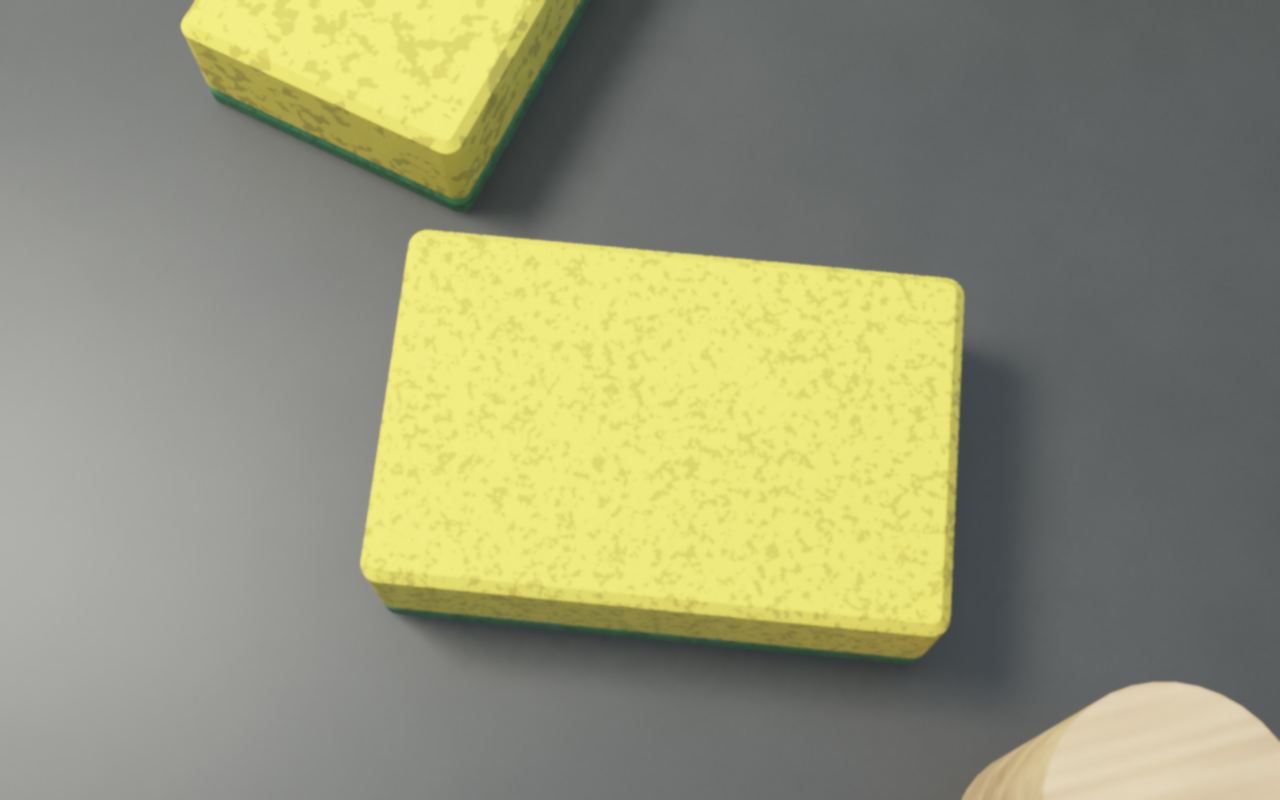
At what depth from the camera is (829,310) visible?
34.4 centimetres

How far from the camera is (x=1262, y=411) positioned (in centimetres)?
37.4

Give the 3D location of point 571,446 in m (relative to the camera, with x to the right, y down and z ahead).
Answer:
(-0.013, 0.009, 0.335)

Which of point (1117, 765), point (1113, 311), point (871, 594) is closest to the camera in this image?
point (1117, 765)

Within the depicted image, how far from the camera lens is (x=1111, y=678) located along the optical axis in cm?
35.6

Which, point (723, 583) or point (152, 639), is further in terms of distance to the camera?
point (152, 639)

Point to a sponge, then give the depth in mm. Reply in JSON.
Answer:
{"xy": [669, 448], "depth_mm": 335}

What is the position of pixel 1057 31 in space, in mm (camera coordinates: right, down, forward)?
(96, -85, 402)

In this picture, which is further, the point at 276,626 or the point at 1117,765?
the point at 276,626

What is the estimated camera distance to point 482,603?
33.8 cm

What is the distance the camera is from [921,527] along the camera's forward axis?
331 mm

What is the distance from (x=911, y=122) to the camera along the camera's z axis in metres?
0.395

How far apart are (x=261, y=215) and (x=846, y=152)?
0.430ft

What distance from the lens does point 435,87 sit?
1.185ft

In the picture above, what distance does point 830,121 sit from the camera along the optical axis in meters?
0.395

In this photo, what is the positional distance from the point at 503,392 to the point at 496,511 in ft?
0.078

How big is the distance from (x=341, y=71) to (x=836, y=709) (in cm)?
16.6

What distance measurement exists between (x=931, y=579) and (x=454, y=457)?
93 mm
